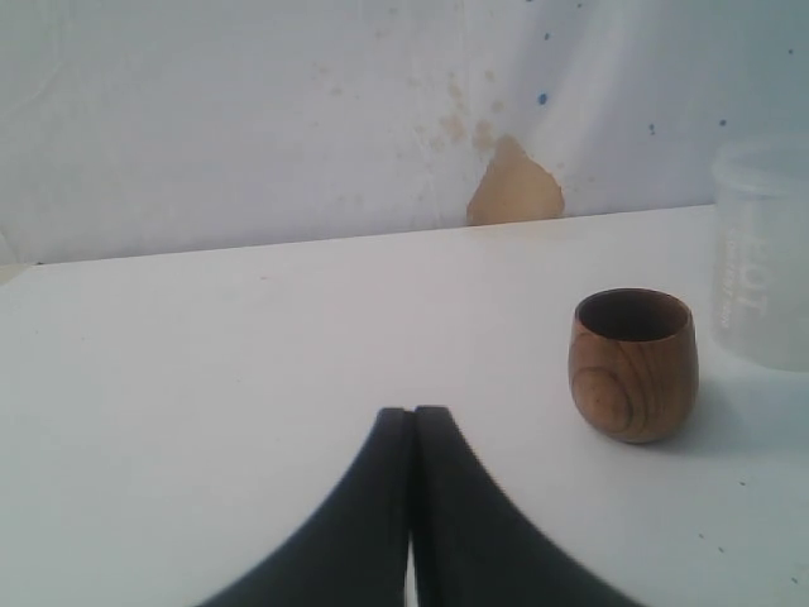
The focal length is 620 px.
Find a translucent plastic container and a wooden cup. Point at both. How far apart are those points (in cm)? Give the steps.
Translucent plastic container: pixel (762, 253), depth ≈ 40.6 cm
Wooden cup: pixel (632, 364), depth ≈ 34.8 cm
Difference in the image plane ≈ 12.3 cm
Depth difference = 40.6 − 34.8 = 5.8 cm
Total distance = √(difference in the image plane² + depth difference²) = √(12.3² + 5.8²) = 13.6 cm
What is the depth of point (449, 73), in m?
0.622
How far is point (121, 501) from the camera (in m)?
0.401
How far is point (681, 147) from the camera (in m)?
0.639
